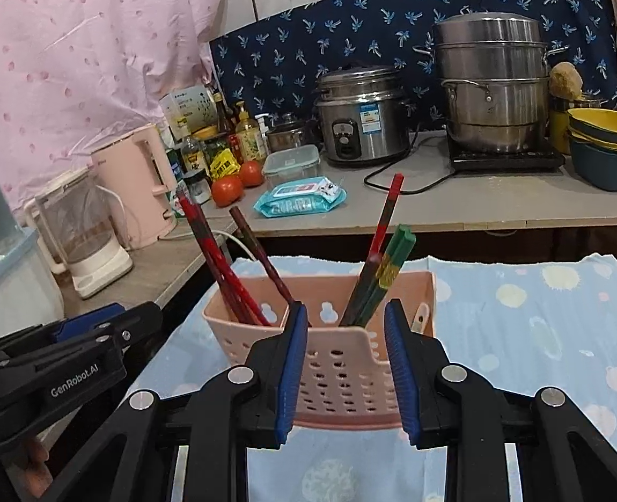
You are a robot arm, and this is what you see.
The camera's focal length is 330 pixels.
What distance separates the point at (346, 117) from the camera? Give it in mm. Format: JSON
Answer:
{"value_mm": 783}
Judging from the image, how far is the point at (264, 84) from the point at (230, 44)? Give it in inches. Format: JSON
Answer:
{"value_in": 8.4}
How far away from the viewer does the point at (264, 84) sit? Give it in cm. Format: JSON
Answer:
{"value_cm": 111.4}
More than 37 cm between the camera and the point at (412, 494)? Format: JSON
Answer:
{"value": false}
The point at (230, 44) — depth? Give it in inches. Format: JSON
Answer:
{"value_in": 41.3}
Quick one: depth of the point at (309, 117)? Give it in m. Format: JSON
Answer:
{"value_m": 1.165}
